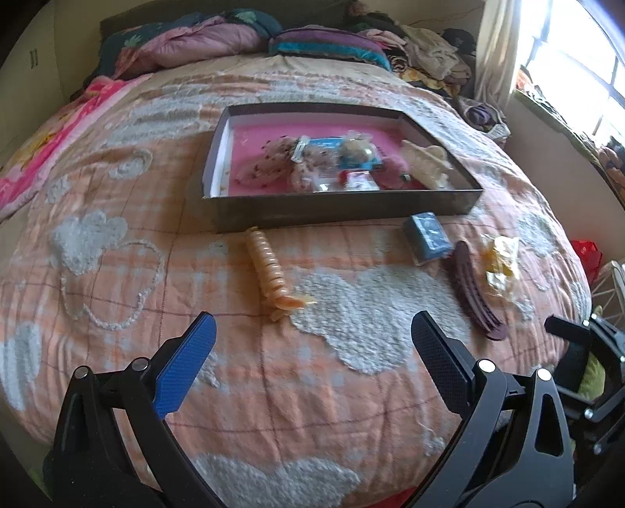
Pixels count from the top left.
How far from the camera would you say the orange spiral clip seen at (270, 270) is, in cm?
Maybe 16.7 cm.
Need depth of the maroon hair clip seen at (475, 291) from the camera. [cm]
The depth is 19.1 cm.
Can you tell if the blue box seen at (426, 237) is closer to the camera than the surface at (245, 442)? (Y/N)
N
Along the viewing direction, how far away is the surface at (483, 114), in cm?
Somewhere near 106.4 cm.
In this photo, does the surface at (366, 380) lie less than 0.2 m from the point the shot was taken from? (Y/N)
Y
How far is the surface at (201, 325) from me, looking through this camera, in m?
About 0.094 m from the camera.
